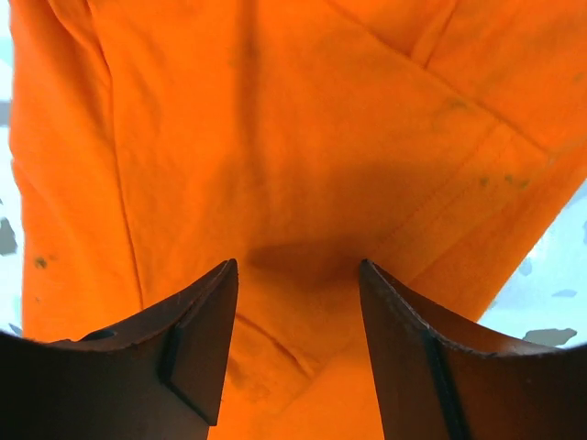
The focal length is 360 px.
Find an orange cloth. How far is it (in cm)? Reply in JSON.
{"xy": [300, 137], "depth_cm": 13.8}
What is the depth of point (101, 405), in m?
0.055
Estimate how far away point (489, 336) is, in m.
0.071
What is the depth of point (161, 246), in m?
0.162
